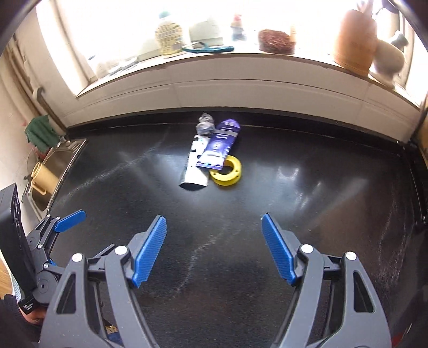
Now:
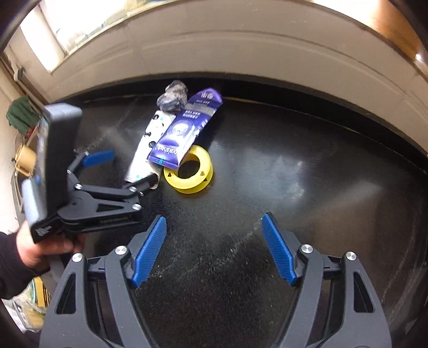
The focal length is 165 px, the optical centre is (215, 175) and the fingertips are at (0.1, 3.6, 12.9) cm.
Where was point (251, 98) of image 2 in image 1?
[258, 124]
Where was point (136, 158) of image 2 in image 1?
[188, 165]
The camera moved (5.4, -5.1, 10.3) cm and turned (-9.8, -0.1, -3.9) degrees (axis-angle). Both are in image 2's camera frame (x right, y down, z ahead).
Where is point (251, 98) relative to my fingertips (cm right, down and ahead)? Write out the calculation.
Match in image 1: (258, 124)
Lens distortion: small
Corrected for the turn = (258, 124) rotated by (9.8, 0.1, 3.9) degrees = (266, 94)
Parallax in x = 266 - 251 = 15 px
Pixels from centre = 266 - 215 = 51 px
Depth = (focal length · move right - pixels from centre · move ahead) / parallax = (165 · 5.4 - 51 · 10.3) / 15 = (891 - 525.3) / 15 = 365.7 / 15 = 24.4 cm
Right of the camera ≈ 5.9 cm
Down from the camera ≈ -12.5 cm
From the fingertips = (right, down, depth) - fingertips = (5.9, -12.5, 24.4) - (0.1, 3.6, 12.9) = (5.8, -16.1, 11.5) cm
Between the fingers? no
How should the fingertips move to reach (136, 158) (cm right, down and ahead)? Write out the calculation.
Match in image 1: (188, 165)
Lens distortion: too large to triangulate
Depth by eye ≈ 20.0 cm
Right of the camera ≈ -10.5 cm
Down from the camera ≈ -2.2 cm
From the fingertips = (right, down, depth) - fingertips = (-10.5, -2.2, 20.0) - (0.1, 3.6, 12.9) = (-10.6, -5.8, 7.1) cm
Between the fingers? no
